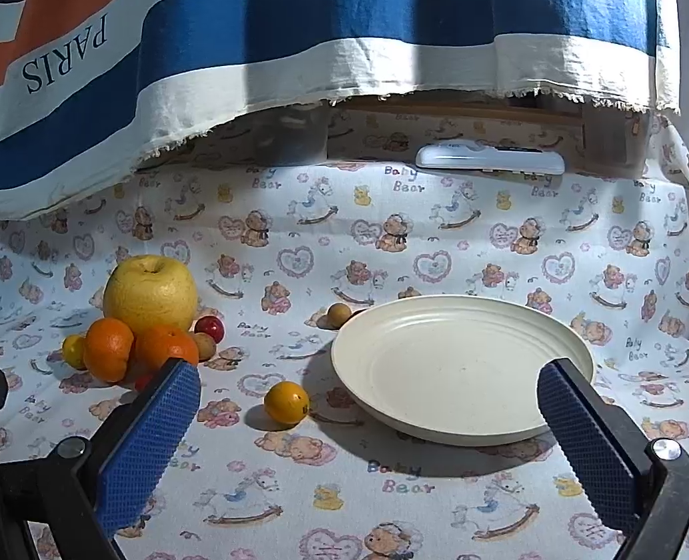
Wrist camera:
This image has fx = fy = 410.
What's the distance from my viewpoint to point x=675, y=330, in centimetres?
roughly 36 centimetres
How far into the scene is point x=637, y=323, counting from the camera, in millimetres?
roughly 340 millimetres
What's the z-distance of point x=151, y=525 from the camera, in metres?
roughly 0.17 metres
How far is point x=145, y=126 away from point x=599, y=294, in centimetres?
roughly 43 centimetres
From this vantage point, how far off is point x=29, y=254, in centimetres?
roughly 42 centimetres
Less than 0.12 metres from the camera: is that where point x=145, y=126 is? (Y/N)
N
